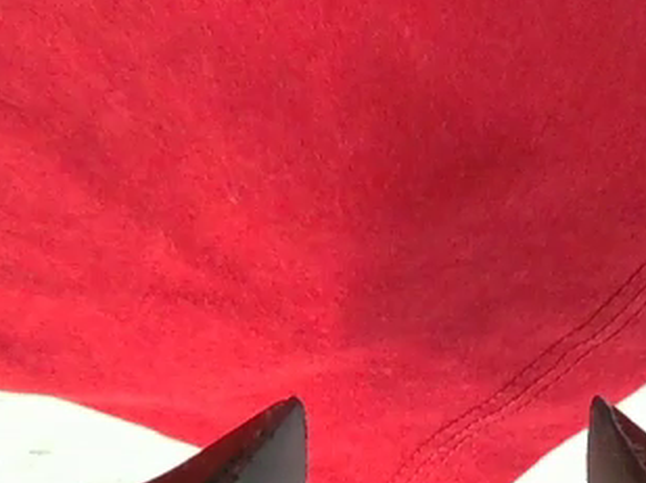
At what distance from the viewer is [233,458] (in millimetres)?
113

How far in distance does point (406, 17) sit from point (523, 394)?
0.098 metres

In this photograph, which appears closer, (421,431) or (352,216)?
(352,216)

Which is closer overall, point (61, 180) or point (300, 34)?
point (300, 34)

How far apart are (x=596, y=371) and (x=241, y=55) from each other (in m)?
0.103

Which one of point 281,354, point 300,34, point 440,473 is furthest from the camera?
point 440,473

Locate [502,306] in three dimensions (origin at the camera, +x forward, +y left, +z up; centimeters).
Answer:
(16.4, -3.6, -1.3)

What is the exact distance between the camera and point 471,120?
0.436ft

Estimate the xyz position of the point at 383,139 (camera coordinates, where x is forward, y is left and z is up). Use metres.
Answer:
(0.138, -0.010, 0.017)

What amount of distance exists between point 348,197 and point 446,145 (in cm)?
2.1

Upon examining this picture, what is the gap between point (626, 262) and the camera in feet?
0.496

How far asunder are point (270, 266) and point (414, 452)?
0.242 feet

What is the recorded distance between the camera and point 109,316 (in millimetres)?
179

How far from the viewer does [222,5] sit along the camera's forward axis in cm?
12.4

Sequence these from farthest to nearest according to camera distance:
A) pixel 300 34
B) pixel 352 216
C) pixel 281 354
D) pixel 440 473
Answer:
1. pixel 440 473
2. pixel 281 354
3. pixel 352 216
4. pixel 300 34

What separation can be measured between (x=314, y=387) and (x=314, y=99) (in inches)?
3.16

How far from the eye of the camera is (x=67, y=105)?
141 millimetres

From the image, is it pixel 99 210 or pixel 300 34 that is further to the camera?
pixel 99 210

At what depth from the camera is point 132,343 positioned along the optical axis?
185mm

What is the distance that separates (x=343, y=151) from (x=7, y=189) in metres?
0.060

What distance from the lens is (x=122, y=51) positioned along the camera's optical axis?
0.433 ft

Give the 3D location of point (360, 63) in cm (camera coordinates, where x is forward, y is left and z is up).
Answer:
(12.8, -0.6, 2.7)

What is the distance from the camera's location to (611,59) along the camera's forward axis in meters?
0.121
